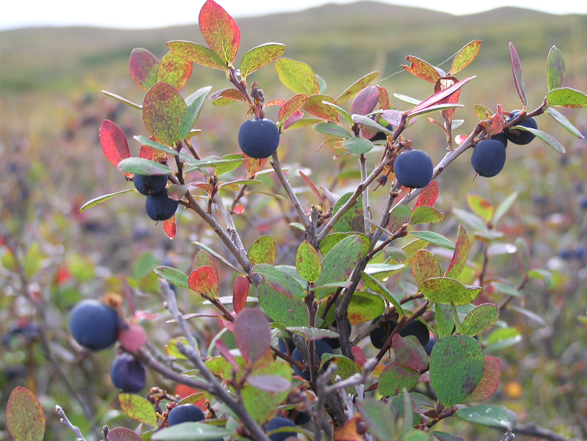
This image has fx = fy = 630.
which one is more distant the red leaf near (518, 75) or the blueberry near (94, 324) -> the red leaf
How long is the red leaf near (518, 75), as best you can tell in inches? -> around 0.6 in
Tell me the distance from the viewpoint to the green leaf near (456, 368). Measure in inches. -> around 5.1 in
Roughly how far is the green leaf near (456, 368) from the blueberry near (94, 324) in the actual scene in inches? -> around 2.8 in
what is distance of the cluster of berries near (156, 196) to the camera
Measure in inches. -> around 5.3 in
